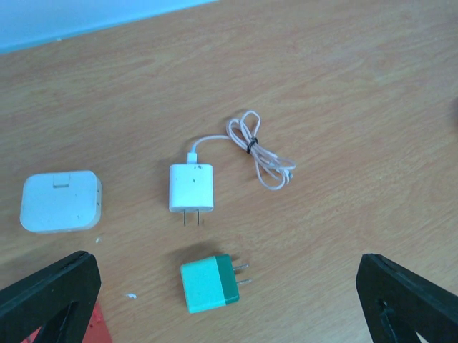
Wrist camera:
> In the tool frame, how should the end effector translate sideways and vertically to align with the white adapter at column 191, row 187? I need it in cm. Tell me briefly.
It's 3.6 centimeters left and 5.9 centimeters down.
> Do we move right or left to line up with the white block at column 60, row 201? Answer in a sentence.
To bring the tool in line with the white block at column 60, row 201, nudge it left.
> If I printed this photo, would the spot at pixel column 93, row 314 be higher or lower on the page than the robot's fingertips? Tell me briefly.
In the photo, the spot at pixel column 93, row 314 appears lower than the robot's fingertips.
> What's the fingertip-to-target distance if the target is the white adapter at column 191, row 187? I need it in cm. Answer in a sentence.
The Euclidean distance from the gripper fingertips to the white adapter at column 191, row 187 is 17.3 centimeters.
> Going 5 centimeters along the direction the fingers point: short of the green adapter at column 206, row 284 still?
Yes
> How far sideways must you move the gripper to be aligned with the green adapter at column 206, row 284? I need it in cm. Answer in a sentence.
The left/right gap between the gripper fingers and the green adapter at column 206, row 284 measures 1.9 centimeters left.
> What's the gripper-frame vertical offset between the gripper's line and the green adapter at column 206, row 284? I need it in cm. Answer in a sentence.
In the gripper frame, the vertical correction needed to align with the green adapter at column 206, row 284 is 11.9 centimeters down.
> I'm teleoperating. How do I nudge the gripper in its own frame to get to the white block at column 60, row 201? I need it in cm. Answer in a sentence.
It's 15.5 centimeters left, 6.6 centimeters down and 14.3 centimeters forward in the gripper's frame.
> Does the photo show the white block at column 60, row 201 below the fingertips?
No.
